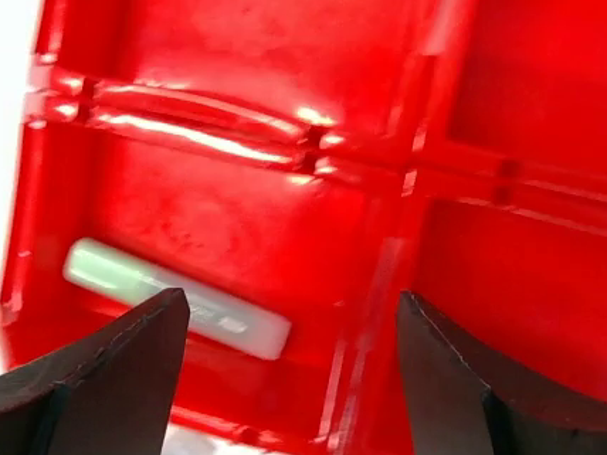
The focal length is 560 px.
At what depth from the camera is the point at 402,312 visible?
140 millimetres

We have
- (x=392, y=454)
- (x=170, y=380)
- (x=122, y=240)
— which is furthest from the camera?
(x=122, y=240)

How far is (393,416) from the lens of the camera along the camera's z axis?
0.724 ft

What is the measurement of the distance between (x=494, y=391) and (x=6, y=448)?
0.210 feet

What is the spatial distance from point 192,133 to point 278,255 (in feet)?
0.298

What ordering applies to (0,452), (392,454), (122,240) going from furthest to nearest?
(122,240) → (392,454) → (0,452)

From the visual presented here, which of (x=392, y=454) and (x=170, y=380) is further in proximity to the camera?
(x=392, y=454)

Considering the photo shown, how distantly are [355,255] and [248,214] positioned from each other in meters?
0.058

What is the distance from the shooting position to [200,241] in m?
0.290

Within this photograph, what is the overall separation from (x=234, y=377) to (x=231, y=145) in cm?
11.4

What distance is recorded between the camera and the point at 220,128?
214 millimetres

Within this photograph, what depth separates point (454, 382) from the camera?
0.290 feet

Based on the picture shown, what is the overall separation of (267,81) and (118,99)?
81 millimetres

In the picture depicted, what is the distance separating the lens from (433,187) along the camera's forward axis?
204 mm

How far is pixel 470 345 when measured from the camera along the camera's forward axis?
103 mm

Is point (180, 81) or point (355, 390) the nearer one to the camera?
point (355, 390)

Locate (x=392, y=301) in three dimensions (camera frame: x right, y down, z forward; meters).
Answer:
(0.033, 0.028, 0.208)

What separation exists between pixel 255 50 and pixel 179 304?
170 mm

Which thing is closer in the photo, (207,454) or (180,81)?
(180,81)

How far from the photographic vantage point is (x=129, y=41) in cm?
28.2

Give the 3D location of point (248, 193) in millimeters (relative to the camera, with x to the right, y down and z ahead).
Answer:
(-28, -17, 284)

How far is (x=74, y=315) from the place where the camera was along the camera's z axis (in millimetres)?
295

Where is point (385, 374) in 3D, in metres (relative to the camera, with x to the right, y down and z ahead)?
(0.031, 0.057, 0.214)
